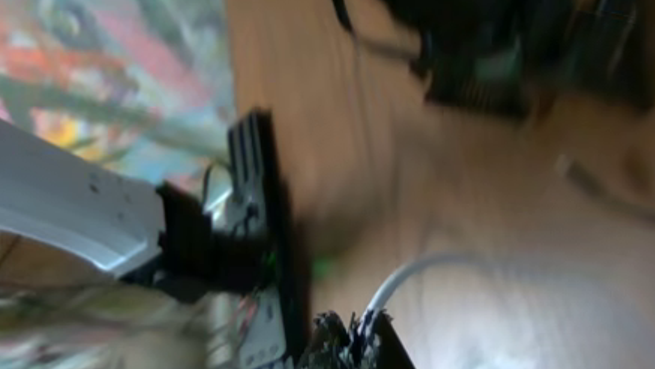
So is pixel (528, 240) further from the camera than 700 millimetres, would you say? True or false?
false
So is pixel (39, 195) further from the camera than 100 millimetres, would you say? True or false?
true
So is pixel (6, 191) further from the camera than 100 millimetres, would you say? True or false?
true
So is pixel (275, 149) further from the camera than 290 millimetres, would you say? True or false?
true
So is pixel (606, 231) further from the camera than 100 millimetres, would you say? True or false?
true
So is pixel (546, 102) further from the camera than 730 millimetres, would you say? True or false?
false
